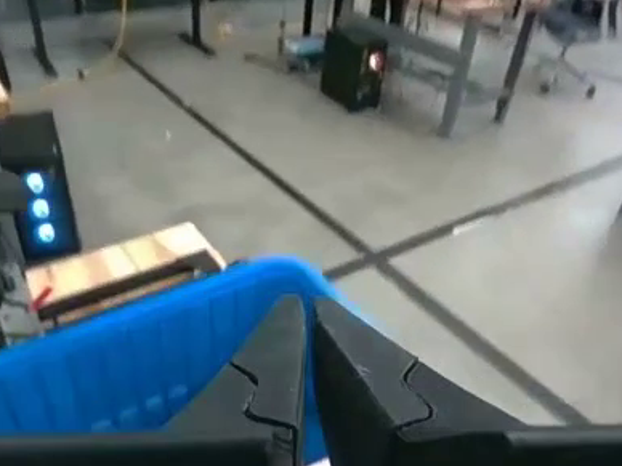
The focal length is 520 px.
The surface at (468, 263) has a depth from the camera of 8.1 feet.
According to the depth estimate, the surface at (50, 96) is 12.0 feet from the camera.
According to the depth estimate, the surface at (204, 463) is 0.1 feet from the camera.
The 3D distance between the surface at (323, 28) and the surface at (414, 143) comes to 7.0 feet.
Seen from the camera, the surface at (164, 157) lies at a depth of 10.0 feet.
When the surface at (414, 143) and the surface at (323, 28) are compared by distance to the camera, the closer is the surface at (414, 143).
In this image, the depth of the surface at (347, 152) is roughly 10.7 feet.
